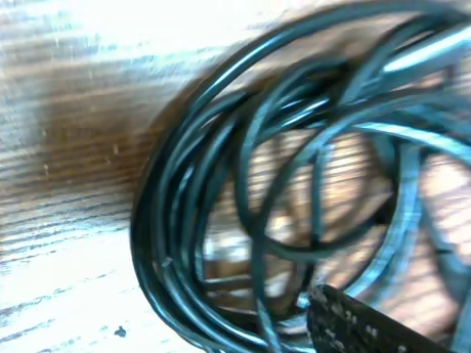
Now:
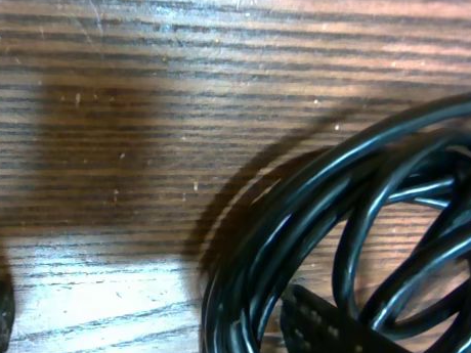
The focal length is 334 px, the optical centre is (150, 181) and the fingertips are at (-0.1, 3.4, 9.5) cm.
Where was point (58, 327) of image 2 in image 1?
[28, 300]
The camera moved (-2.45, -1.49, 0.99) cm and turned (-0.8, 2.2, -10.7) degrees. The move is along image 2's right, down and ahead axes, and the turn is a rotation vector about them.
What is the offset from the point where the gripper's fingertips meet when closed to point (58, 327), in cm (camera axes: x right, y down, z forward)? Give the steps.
In image 1: (28, 300)
Lens distortion: small
Corrected for the turn = (28, 300) rotated by (0.8, -2.2, 10.7) degrees = (-6, 271)
Shift in x = -6 − 58 = -64 px
Pixels from centre = -6 − 150 = -156 px
Depth = (focal length × move right − pixels from centre × move ahead) / shift = (334 × (-2.45) − (-156) × 0.99) / (-64) = (-818.3 − (-154.44)) / (-64) = -663.86 / (-64) = 10.4 cm
Right of the camera = (x − centre x) × depth / focal length = (58 − 150) × 10.4 / 334 = -2.9 cm
Down from the camera = (y − centre y) × depth / focal length = (327 − 181) × 10.4 / 334 = 4.5 cm
From the fingertips = (right, down, depth) − fingertips = (-2.9, 4.5, 10.4) − (-0.1, 3.4, 9.5) = (-2.8, 1.1, 0.9) cm
Between the fingers? maybe
